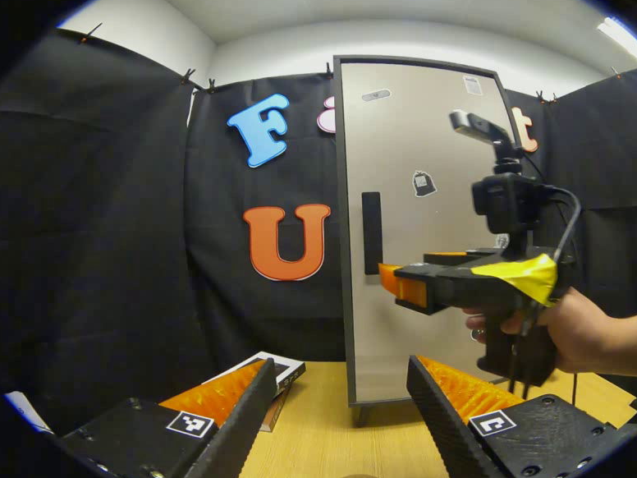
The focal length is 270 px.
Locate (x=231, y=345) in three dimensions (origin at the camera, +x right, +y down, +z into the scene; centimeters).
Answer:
(-34.8, 46.0, 90.4)

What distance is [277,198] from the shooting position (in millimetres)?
904

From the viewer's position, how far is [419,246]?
407 mm

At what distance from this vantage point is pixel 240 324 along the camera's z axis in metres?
0.90

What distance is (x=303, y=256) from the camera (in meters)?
0.88

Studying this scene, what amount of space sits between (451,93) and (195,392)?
60.3 cm

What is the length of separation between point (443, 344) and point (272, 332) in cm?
63.4

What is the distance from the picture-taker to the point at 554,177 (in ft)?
2.58

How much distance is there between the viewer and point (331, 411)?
54.4 cm

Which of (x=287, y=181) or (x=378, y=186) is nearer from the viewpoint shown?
(x=378, y=186)

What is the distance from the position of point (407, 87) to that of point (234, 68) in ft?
3.27

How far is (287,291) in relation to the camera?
2.884ft

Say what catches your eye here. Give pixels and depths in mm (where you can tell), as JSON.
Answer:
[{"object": "flat box", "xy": [283, 368], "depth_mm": 624}, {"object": "light wooden table", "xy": [317, 441], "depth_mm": 425}, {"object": "black cloth wall", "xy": [95, 236]}]

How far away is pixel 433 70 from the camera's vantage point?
0.40m

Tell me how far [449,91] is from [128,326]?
1115 mm

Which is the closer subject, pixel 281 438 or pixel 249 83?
pixel 281 438

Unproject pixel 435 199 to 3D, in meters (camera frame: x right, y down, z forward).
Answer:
(0.195, -0.076, 0.405)

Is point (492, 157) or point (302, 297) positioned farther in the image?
point (302, 297)
